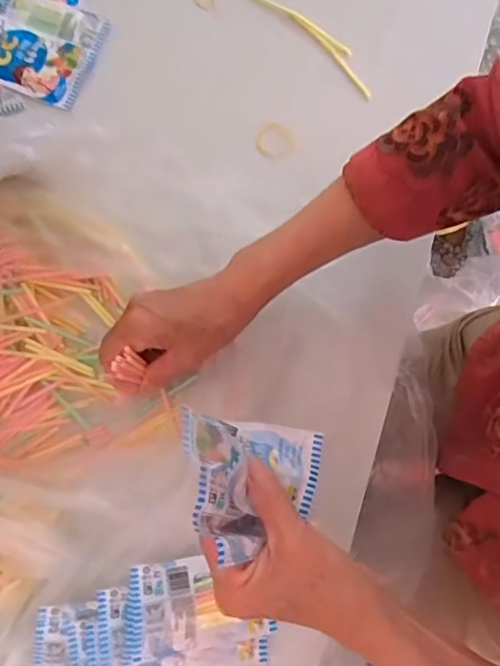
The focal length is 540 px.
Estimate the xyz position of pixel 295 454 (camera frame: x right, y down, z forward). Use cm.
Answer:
(3.1, 7.9, 34.9)

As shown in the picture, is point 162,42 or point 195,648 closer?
point 195,648

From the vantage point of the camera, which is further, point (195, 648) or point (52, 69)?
point (52, 69)

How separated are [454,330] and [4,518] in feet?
1.416

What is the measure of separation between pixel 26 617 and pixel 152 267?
11.05 inches

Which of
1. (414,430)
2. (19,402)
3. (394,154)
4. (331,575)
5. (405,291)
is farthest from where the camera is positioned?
(405,291)

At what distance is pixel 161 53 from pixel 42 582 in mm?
510

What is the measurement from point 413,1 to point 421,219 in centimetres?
45.4

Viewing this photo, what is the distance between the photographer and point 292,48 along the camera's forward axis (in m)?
0.567

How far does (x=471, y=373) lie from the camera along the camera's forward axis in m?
0.514

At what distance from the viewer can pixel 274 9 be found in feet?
1.883

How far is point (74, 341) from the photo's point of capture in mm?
501

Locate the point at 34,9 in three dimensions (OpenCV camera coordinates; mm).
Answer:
(-204, -316, 596)

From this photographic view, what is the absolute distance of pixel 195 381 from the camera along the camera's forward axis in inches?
18.25

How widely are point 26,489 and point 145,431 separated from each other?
0.305 ft

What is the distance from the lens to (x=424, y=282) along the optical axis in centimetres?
95.0

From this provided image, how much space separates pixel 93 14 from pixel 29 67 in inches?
3.40

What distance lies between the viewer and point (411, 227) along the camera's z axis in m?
0.387

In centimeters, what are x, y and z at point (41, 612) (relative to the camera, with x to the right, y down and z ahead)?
(-14.6, 20.2, 41.2)

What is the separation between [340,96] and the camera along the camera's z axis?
1.750 feet

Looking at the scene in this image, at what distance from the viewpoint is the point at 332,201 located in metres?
0.389

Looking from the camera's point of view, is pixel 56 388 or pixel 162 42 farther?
pixel 162 42

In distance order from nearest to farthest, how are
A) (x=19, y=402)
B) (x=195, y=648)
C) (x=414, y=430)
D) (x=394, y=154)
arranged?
(x=394, y=154) → (x=195, y=648) → (x=414, y=430) → (x=19, y=402)
